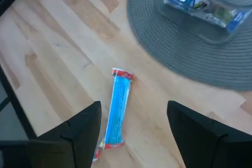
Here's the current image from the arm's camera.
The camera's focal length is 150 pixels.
Along the tool axis, the light-blue bar seen at (x=118, y=109) sits beyond the tool tip by 11.7 cm.
Laterally, the light-blue bar seen at (x=118, y=109) lies away from the gripper tips by 1.9 cm to the left.
